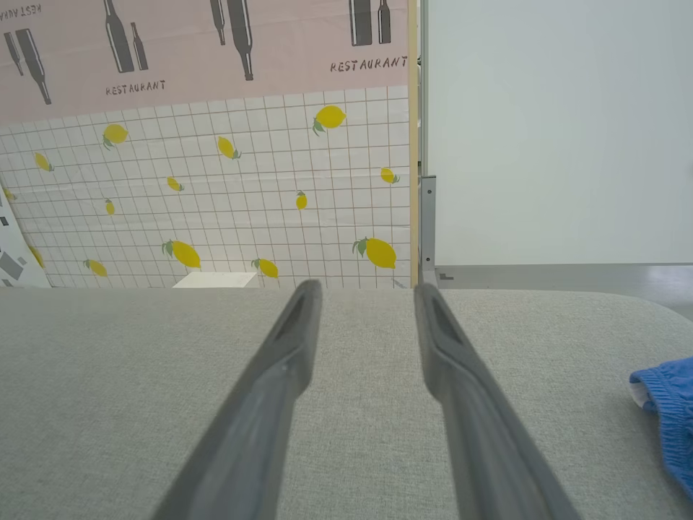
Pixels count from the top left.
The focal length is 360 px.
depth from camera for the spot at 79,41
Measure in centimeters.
88.1 cm
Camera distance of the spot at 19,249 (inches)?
48.5 in
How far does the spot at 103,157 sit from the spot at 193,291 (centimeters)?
75.5 cm
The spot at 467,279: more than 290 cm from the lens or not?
No
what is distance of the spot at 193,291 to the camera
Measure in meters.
0.518 m
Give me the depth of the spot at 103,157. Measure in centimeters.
100.9 cm
